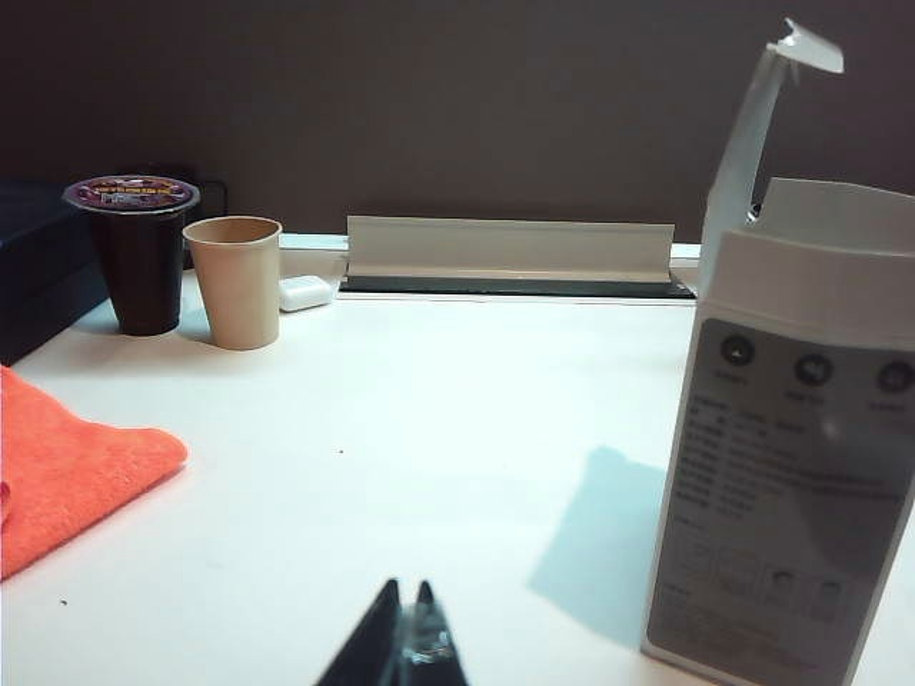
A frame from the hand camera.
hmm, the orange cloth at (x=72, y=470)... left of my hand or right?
left
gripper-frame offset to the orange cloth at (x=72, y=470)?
21.2 cm left, then 15.6 cm down, then 21.4 cm forward
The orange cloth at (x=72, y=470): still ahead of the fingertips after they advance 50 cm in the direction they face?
nope
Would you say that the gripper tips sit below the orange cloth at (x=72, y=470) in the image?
yep
